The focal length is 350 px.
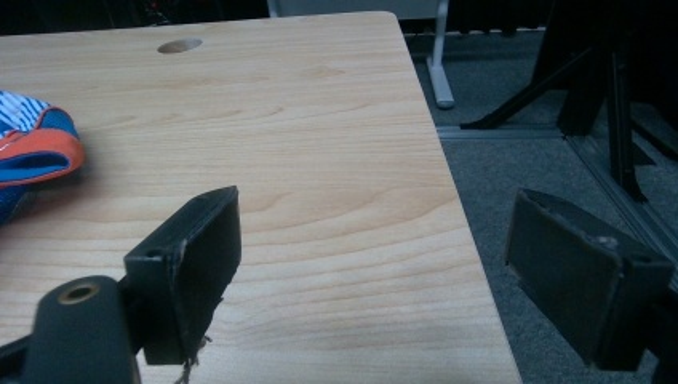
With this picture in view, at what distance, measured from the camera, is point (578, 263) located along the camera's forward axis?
7.0 centimetres

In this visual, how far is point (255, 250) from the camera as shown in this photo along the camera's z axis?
0.163m

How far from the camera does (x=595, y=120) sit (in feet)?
4.054

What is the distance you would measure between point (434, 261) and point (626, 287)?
0.304ft

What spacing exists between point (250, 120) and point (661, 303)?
0.239 meters

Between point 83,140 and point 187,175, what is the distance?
0.106 metres

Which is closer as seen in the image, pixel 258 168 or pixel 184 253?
pixel 184 253

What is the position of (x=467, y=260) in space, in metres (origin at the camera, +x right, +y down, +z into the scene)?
(0.057, 0.030, 0.152)

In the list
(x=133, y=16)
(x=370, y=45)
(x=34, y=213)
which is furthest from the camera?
(x=133, y=16)

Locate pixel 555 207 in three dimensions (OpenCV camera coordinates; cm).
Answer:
(5.1, 0.4, 8.1)

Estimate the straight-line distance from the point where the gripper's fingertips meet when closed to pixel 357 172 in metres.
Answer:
0.091

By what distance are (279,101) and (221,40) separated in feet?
0.602

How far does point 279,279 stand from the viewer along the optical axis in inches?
5.91

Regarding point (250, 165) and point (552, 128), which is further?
point (552, 128)

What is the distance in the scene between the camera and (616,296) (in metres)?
0.062

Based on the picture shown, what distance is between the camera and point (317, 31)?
1.312 ft

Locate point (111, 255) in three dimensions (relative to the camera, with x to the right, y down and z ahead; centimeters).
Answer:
(-10.9, 3.1, 16.6)

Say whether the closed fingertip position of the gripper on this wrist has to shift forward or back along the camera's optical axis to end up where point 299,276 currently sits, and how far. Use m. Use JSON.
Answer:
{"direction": "forward", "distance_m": 0.038}

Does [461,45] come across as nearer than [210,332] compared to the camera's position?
No

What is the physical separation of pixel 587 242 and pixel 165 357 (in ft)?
0.281

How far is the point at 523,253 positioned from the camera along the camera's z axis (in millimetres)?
87

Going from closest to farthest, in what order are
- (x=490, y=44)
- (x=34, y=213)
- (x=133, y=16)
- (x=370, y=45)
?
(x=34, y=213)
(x=370, y=45)
(x=133, y=16)
(x=490, y=44)

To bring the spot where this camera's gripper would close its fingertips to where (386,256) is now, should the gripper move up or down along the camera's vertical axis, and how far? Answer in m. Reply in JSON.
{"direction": "down", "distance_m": 0.023}

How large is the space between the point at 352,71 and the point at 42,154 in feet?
0.750

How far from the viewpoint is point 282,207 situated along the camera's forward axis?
18.4 centimetres

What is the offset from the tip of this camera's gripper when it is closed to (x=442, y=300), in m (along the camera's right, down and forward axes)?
(0.032, 0.036, 0.025)

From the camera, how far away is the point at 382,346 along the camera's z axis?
125 millimetres
